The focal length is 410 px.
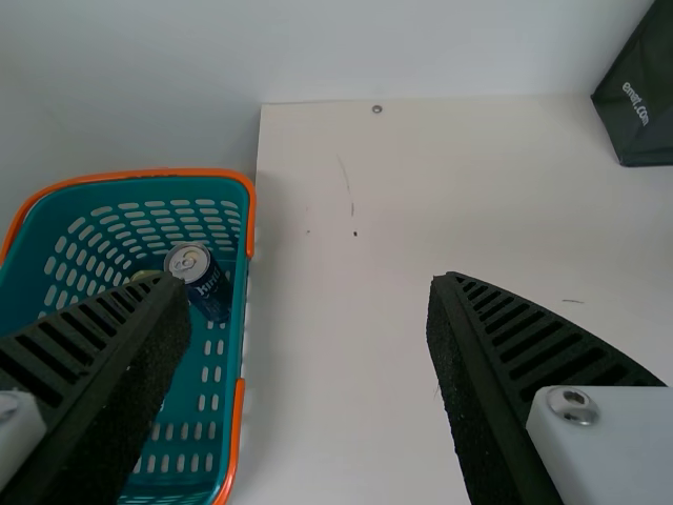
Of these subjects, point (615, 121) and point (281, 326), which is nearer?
point (281, 326)

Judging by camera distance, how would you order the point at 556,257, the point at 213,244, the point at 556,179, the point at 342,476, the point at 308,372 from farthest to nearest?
the point at 213,244 → the point at 556,179 → the point at 556,257 → the point at 308,372 → the point at 342,476

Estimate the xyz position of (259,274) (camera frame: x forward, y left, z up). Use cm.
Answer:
(48.3, 9.1, -3.3)

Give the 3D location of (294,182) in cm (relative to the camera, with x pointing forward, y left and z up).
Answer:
(54.0, 5.5, 8.4)

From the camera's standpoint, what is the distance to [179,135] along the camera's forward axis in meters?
0.65

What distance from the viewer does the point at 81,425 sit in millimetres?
68

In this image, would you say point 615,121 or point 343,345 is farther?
point 615,121

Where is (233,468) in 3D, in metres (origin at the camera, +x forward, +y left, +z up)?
(0.335, 0.085, -0.183)

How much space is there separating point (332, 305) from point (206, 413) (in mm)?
246

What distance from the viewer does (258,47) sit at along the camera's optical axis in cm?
52.1

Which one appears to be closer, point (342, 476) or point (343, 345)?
point (342, 476)

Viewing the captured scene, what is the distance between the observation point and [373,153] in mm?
558

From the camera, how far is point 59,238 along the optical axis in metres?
0.50

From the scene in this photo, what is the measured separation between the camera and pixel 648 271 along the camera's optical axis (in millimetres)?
469

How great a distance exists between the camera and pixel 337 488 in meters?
0.38

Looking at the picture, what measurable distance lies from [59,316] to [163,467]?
527 millimetres

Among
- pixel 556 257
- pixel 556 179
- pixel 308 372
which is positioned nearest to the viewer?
pixel 308 372

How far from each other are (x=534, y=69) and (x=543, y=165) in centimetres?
13.8

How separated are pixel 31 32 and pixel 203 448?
0.56m

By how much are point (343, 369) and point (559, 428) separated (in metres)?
0.38

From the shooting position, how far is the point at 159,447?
529 mm

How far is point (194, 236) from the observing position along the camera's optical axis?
0.60 meters

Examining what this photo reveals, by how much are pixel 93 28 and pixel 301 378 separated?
48.1 cm
